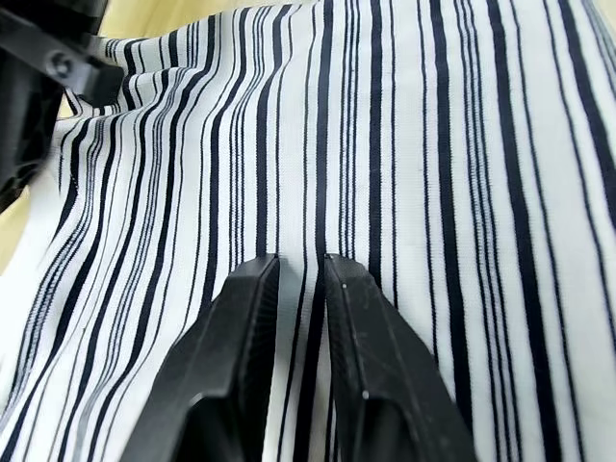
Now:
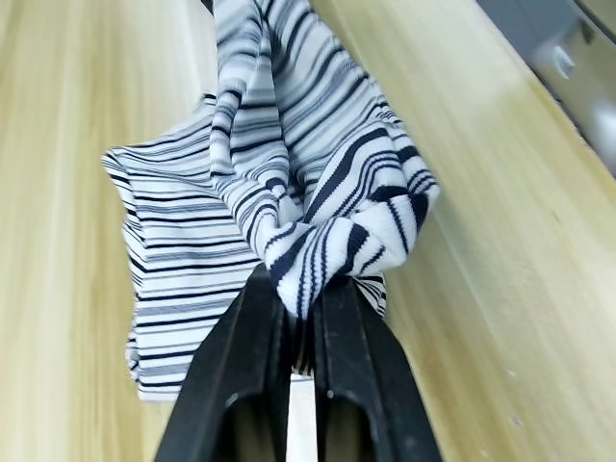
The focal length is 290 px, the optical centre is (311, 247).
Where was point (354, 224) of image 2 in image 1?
moved
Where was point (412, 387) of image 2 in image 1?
on the gripper
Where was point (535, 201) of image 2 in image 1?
out of view
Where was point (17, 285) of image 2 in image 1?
out of view
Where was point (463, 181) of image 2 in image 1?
out of view
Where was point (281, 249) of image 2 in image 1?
moved
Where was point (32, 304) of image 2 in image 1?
out of view
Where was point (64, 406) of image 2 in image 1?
out of view
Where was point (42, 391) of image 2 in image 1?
out of view
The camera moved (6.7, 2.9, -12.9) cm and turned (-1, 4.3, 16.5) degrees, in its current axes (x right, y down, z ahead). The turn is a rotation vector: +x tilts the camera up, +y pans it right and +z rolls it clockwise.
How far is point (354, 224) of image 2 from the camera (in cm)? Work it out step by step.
In image 1: it moved, so can't triangulate
Estimated depth ≈ 7.8 cm
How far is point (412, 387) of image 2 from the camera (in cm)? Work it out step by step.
In image 1: it moves with the camera, so can't triangulate
Estimated depth ≈ 5.5 cm
